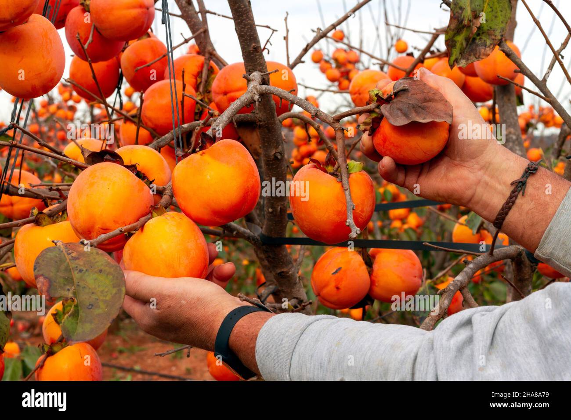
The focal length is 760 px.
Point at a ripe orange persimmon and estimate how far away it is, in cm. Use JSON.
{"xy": [217, 183], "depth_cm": 66.5}
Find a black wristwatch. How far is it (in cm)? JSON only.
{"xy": [225, 338], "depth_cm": 69.3}
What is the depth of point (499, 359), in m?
0.60
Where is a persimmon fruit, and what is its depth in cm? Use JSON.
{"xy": [106, 203], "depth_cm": 65.8}
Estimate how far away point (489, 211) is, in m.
0.81
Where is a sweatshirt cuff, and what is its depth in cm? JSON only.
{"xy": [281, 343], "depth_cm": 66.8}
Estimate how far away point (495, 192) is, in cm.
79.8
